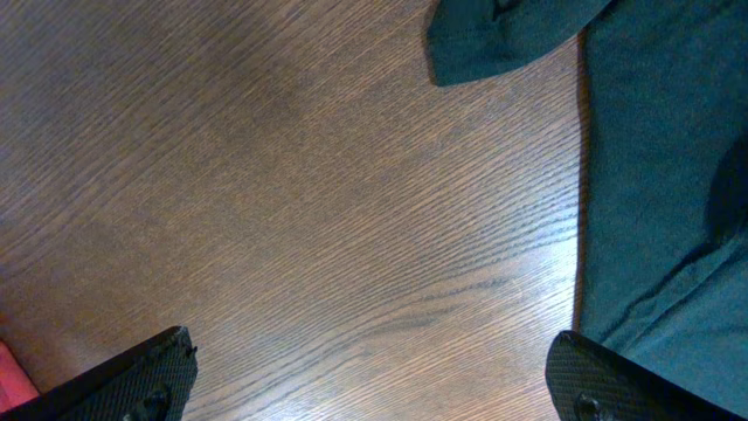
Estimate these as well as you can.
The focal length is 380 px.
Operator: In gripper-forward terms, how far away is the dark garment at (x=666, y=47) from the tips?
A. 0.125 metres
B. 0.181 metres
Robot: A
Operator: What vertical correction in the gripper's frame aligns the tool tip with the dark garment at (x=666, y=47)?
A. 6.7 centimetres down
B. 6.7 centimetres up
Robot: B
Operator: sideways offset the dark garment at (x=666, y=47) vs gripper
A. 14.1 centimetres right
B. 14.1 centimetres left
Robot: A
